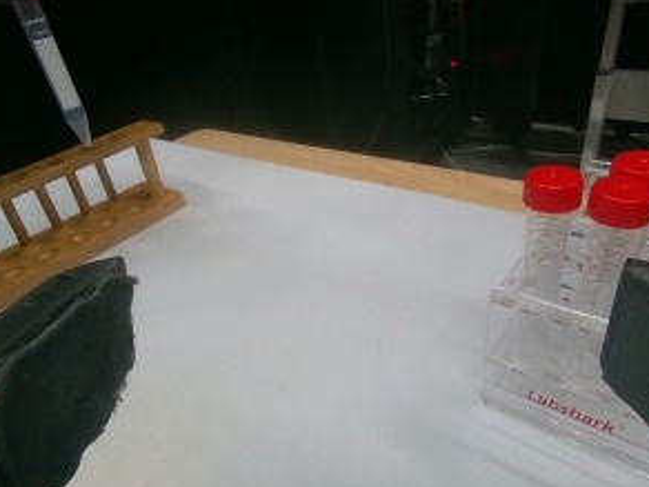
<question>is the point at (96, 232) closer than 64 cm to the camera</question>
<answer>Yep.</answer>
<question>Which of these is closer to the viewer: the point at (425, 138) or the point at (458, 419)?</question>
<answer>The point at (458, 419).</answer>
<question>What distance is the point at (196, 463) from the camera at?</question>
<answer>24.1 cm.</answer>
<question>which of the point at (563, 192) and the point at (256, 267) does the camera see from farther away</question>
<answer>The point at (256, 267).</answer>
